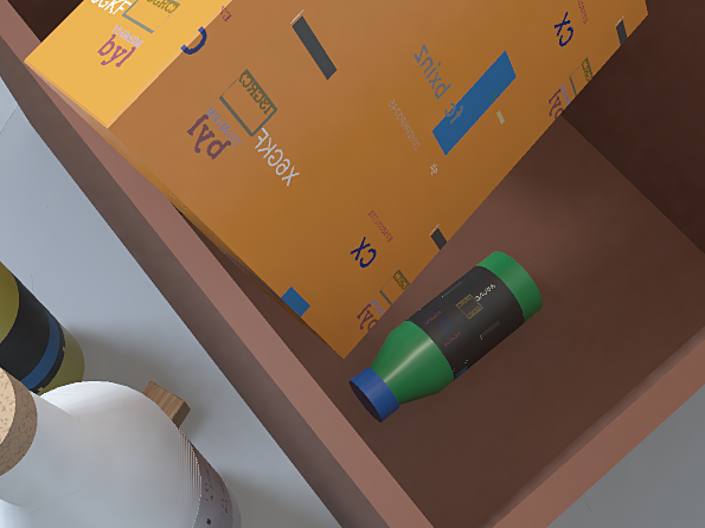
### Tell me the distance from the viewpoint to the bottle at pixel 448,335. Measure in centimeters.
49.1cm.

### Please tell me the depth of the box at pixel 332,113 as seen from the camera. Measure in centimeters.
30.2cm.

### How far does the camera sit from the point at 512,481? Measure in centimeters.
50.4cm.

